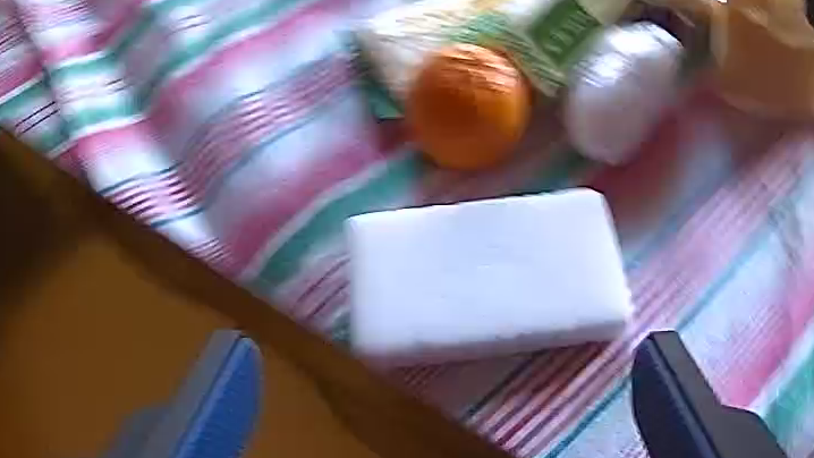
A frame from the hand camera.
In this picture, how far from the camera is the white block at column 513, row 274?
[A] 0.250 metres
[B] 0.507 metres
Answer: [A]
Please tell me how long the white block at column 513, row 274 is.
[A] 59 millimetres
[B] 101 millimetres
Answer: [B]
